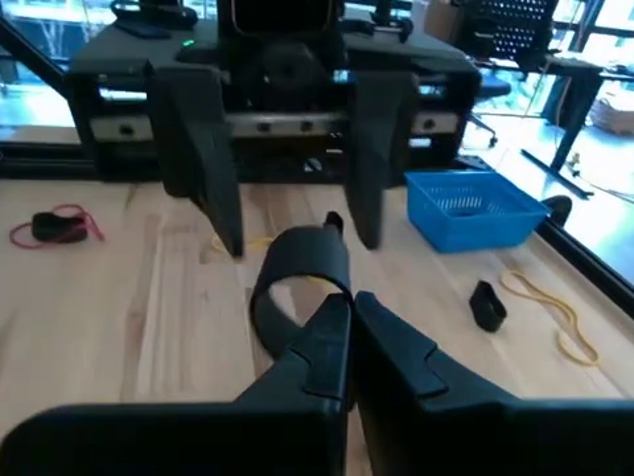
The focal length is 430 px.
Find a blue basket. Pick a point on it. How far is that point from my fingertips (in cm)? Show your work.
Where the fingertips would meet: pixel (354, 310), depth ≈ 10.9 cm
Blue basket: pixel (461, 197), depth ≈ 60.1 cm
Forward = object depth - fingertip depth = 60.1 - 10.9 = 49.2 cm
Right of the fingertips ≈ 19.7 cm
Down from the fingertips ≈ -7.4 cm
Total distance = √(forward² + right² + down²) = √(49.2² + 19.7² + (-7.4)²) = 53.5 cm
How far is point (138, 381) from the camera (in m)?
0.319
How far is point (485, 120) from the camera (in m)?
3.602
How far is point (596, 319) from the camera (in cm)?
44.6
